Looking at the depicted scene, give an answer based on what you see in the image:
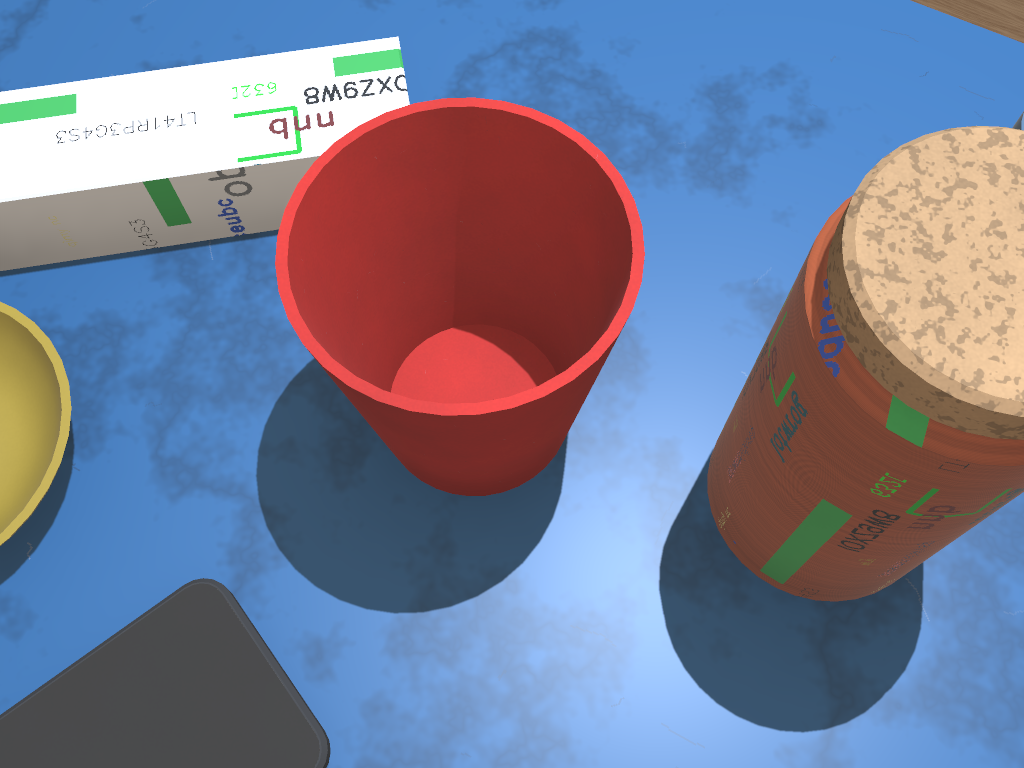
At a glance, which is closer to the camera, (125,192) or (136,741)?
(136,741)

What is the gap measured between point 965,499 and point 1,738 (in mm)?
270

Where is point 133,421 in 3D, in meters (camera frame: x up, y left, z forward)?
(-0.013, 0.128, 0.350)

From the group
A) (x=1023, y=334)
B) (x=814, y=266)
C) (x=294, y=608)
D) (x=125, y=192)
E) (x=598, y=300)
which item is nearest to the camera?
(x=1023, y=334)

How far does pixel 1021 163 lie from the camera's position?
208mm

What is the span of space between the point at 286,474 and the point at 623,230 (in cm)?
14.7

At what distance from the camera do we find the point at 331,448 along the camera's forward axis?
13.60 inches

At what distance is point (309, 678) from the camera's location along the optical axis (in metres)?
0.315

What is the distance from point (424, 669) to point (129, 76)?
8.88 inches

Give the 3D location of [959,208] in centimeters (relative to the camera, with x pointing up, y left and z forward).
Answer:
(3.5, -8.9, 20.4)

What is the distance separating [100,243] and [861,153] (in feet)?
0.930

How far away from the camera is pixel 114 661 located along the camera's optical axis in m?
0.309

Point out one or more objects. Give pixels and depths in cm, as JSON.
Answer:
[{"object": "cup", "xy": [462, 282], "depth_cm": 33.9}]

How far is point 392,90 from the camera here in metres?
0.355

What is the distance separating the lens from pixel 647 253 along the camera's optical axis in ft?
1.231

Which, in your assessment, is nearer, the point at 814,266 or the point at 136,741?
the point at 814,266

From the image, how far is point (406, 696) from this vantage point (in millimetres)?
313

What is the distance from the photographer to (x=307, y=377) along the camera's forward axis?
35.6 cm
